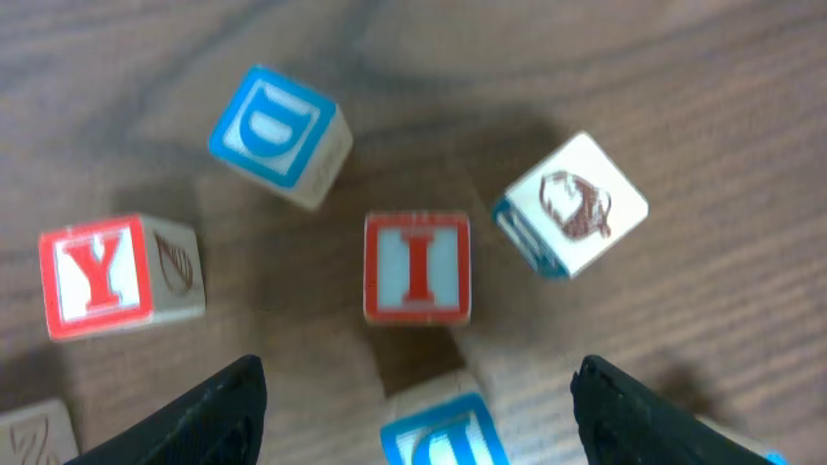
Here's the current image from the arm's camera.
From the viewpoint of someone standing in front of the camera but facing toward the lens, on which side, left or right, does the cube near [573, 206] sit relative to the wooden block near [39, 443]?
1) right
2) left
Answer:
2)
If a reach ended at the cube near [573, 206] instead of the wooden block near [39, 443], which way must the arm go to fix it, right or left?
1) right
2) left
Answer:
2)
